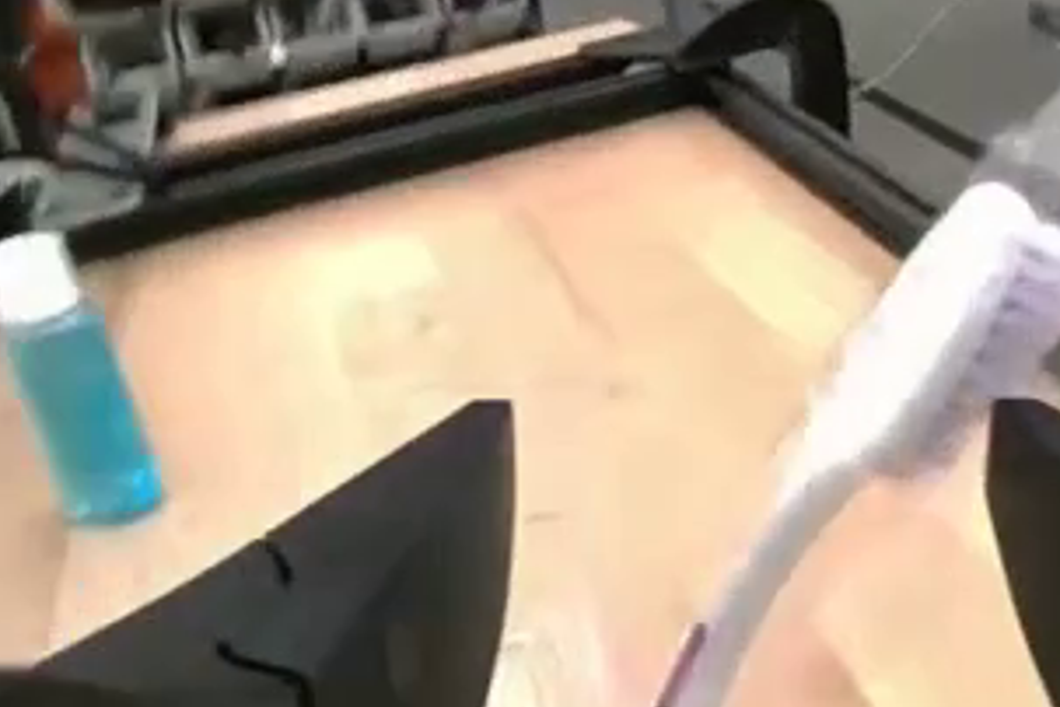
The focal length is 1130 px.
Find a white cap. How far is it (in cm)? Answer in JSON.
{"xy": [26, 274], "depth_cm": 32.4}
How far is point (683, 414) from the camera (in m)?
0.37
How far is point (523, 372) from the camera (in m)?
0.40
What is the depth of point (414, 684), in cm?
7.6
